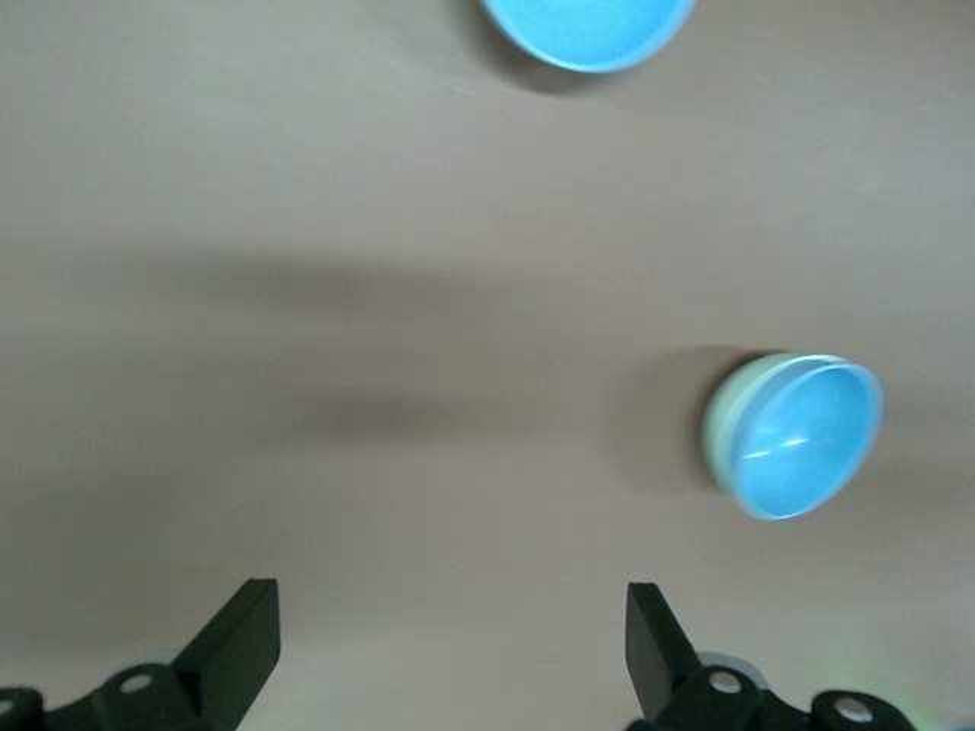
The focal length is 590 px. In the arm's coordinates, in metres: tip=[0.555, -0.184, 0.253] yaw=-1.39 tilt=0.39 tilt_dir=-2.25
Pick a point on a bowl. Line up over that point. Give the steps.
Bowl: pixel (794, 419)
Spot straight below the gripper: (375, 328)
Gap right in the image ≈ 0.334 m
Gap up in the image ≈ -0.105 m
Image right, in the arm's axes = (cos(yaw), sin(yaw)) = (cos(-1.39), sin(-1.39)) = (0.180, -0.984)
Image up, in the arm's axes = (-sin(yaw), cos(yaw)) = (0.984, 0.180)
Move = gap right × image right + gap up × image up = 0.334 × (0.180, -0.984) + (-0.105) × (0.984, 0.180) = (-0.043, -0.348) m
Goal = tip + move = (0.555, -0.184) + (-0.043, -0.348) = (0.512, -0.532) m
Length of the move = √((-0.043)² + (-0.348)²) = 0.351 m
Already lined up (within 0.02 m)? 0.351 ≥ 0.02, so no
